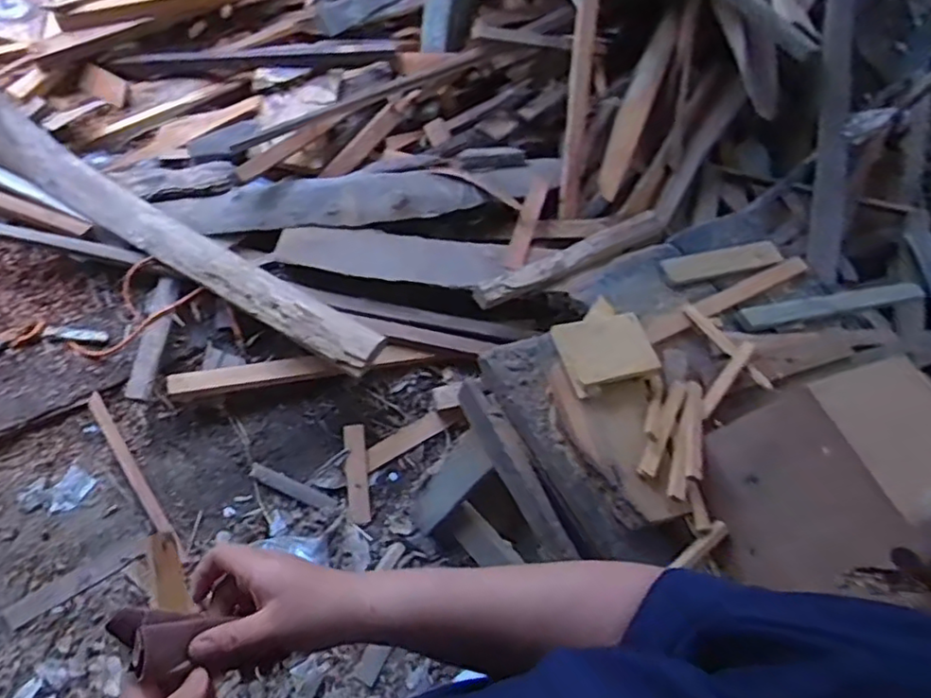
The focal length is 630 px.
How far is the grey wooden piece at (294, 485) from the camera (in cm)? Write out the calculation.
Edges: (250, 467), (339, 508)
Real span ≈ 23.0 cm
Apparent span = sqrt((339 - 250)^2 + (508 - 467)^2) = 98 px
Depth = focal length * real span / apparent span = 630 * 23.0 / 98 = 147.9 cm
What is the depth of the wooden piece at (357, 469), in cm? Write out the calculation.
Edges: (354, 424), (360, 526)
Real span ≈ 24.4 cm
Apparent span = sqrt((360 - 354)^2 + (526 - 424)^2) = 102 px
Depth = focal length * real span / apparent span = 630 * 24.4 / 102 = 150.7 cm
